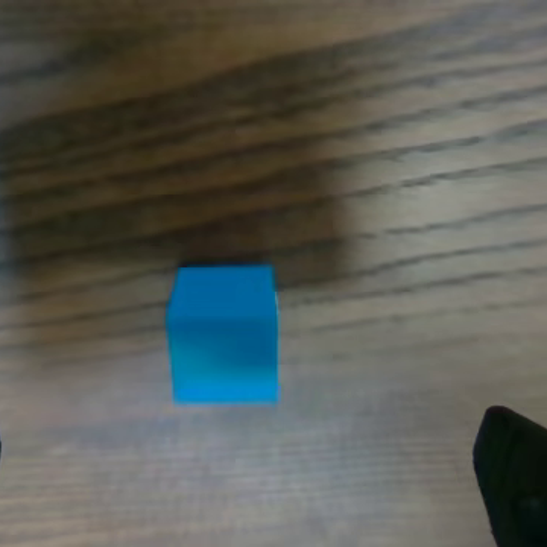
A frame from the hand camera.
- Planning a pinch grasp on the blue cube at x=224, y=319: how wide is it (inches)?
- 1.0 inches
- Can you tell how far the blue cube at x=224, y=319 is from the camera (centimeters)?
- 11.5 centimeters
